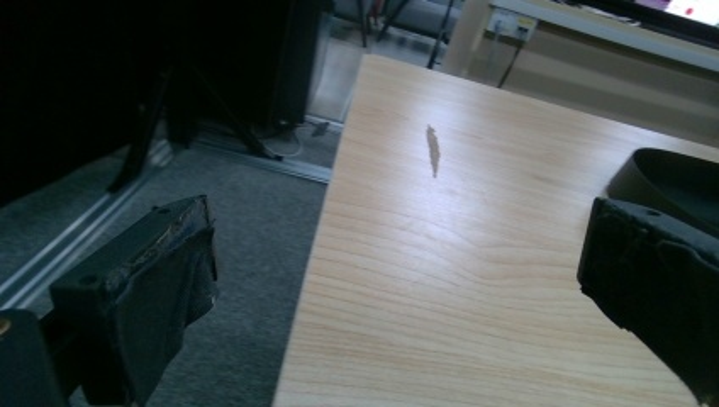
Kindly provide the distance between pixel <258, 234> and pixel <255, 216>. (Unit: cm) Round it. Spell it out.
eight centimetres
Kindly provide the distance between pixel <619, 38> and pixel <412, 268>. (Unit: cm) Round it. Spell it out.
ninety-four centimetres
Kindly provide the distance between pixel <482, 89> and pixel <268, 340>. (Unit: cm) Round it. Spell it out.
sixty-six centimetres
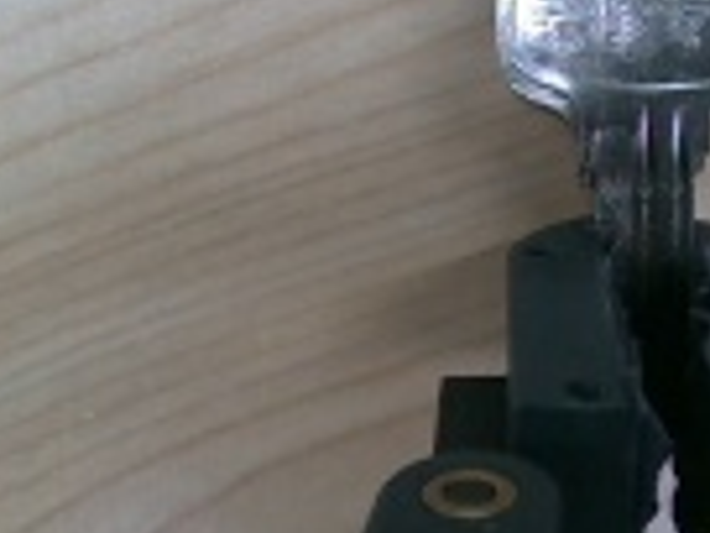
Kindly provide the distance between pixel <258, 122> and pixel <420, 441>. (Unit: cm) Round it. Spell it out.
four centimetres
Kindly provide the distance between pixel <300, 337> and pixel <138, 91>. (Unit: cm) Round it. Spell it out.
three centimetres
